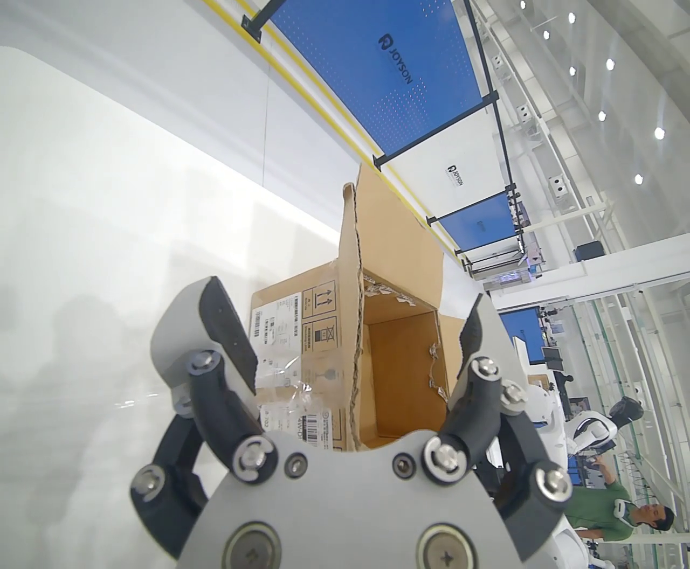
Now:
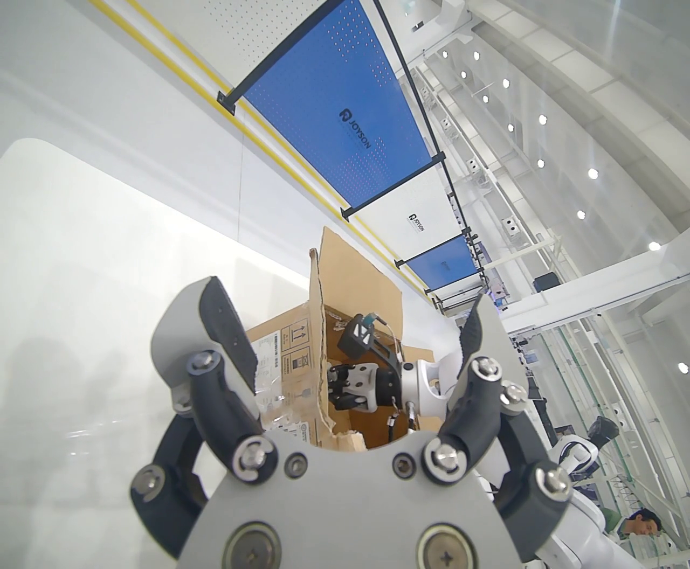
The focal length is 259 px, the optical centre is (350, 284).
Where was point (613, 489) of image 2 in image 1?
[618, 463]
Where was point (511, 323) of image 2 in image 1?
[543, 291]
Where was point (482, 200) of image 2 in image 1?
[529, 154]
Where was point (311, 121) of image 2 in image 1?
[345, 49]
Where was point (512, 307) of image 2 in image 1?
[546, 276]
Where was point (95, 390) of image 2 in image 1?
[88, 352]
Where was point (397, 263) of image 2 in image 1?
[428, 220]
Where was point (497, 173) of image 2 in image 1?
[551, 124]
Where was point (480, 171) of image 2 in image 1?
[531, 119]
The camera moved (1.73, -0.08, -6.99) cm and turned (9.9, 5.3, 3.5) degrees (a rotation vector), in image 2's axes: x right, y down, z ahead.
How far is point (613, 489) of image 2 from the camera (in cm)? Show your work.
Match in image 1: (618, 463)
Lens distortion: too large to triangulate
Estimated depth ≈ 584.8 cm
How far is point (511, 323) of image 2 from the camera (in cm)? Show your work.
Match in image 1: (543, 291)
Lens distortion: small
Without the rotation = (543, 291) rotated by (-9.9, -5.3, -3.5) degrees = (512, 324)
Parallax in x = 512 - 511 = 1 px, too small to triangulate
Estimated depth ≈ 636.8 cm
